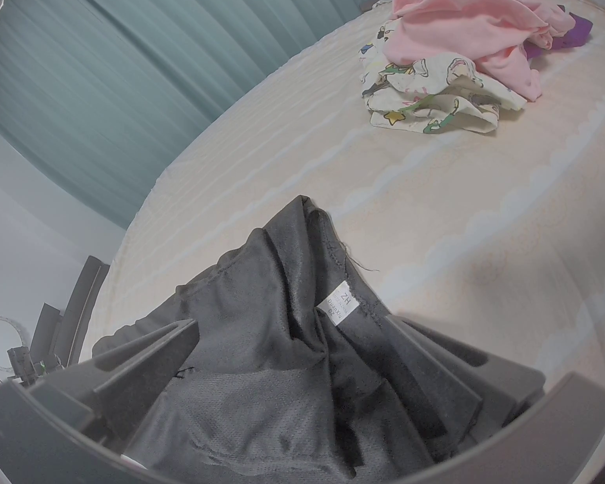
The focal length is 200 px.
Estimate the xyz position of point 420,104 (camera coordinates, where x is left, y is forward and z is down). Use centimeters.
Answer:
(-10.5, 13.8, -11.4)

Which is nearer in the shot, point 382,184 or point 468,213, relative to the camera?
point 468,213

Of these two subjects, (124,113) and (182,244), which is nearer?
(182,244)

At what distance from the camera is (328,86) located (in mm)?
299

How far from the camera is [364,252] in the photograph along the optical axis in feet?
0.43

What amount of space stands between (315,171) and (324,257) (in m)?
0.10

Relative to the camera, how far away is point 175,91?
0.98m

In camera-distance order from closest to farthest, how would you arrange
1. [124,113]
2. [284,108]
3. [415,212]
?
1. [415,212]
2. [284,108]
3. [124,113]

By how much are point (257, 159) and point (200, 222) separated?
0.458 feet

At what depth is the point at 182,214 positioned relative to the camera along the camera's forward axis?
1.274 ft

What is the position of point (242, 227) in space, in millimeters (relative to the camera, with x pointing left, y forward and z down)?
(69, 229, -16)

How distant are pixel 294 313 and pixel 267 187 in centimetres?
16.6

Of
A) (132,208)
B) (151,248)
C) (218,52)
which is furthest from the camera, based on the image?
(132,208)

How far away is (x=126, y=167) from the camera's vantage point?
1334 millimetres

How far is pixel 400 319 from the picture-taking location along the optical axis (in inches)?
3.79

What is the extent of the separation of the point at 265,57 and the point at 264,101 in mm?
854

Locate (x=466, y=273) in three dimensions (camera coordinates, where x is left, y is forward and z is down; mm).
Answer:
(-85, 90, 18)

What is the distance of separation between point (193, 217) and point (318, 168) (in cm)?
26.1

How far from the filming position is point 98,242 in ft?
4.92

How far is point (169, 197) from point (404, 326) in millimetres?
681

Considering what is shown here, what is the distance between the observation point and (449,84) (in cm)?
10.5

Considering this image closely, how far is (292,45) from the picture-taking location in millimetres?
908

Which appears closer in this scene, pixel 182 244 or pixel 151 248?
pixel 182 244
